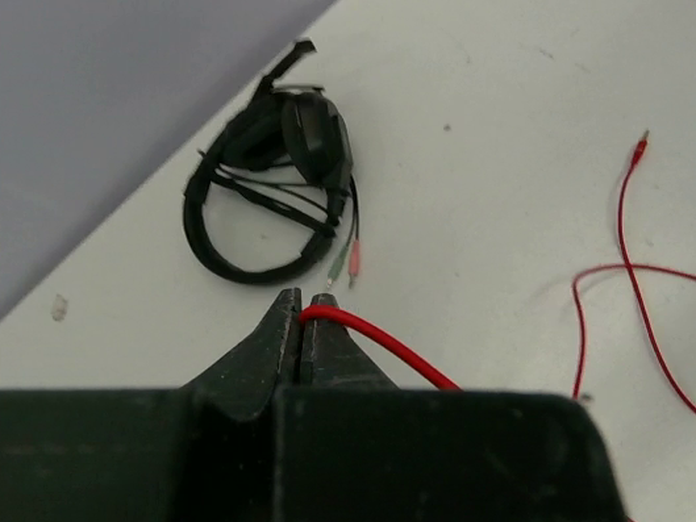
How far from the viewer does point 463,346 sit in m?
0.428

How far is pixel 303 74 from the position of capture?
564 mm

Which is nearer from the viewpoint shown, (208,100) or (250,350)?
(250,350)

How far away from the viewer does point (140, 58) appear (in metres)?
0.492

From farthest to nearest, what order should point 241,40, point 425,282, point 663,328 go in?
point 241,40 → point 425,282 → point 663,328

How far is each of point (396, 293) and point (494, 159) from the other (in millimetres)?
149

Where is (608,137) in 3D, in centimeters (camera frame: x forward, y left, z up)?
(43.8, -21.9, 10.4)

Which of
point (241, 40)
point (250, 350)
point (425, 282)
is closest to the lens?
point (250, 350)

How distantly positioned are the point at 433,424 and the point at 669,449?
16.22 inches

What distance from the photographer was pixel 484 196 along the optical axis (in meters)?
0.458

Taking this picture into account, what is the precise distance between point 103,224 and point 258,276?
0.245 metres

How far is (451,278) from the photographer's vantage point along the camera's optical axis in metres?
0.447

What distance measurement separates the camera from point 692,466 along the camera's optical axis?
14.08 inches

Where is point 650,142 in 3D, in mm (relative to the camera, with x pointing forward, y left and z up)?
(425, -247, 97)

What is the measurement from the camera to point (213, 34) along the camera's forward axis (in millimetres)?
523

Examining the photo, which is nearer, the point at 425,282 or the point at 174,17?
the point at 425,282

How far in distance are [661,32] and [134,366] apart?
1.917 ft

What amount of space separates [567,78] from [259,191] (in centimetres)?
30.7

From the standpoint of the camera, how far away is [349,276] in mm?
476

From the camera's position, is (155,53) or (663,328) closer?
(663,328)

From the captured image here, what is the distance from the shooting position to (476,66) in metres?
0.497

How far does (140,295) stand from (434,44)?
0.406 m

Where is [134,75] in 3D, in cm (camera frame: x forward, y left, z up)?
(50.2, 21.4, 18.6)
